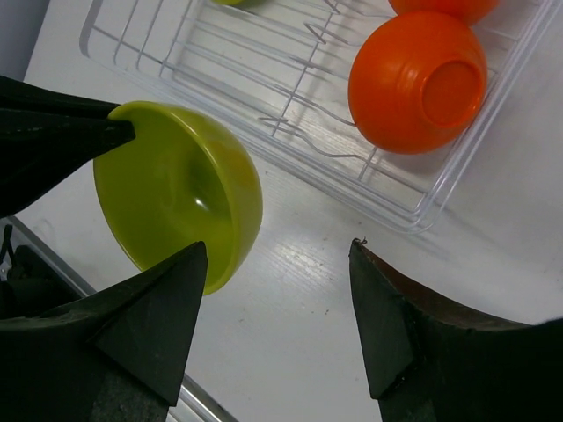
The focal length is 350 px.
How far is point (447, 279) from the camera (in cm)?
33.0
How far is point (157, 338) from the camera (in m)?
0.096
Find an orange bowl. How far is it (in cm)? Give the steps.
Location: (417, 83)
Opposite edges: (349, 82), (486, 82)
Size in the image = 486 - 349 = 137 px
Real size: about 9.6 cm
Distance from the camera = focal length * real size / size in the image = 350 * 9.6 / 137 = 24.5 cm
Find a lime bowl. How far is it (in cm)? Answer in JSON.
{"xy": [179, 186], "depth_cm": 23.4}
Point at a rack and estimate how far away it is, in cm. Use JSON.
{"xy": [262, 65], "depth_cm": 41.0}
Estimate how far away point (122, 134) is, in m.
0.191
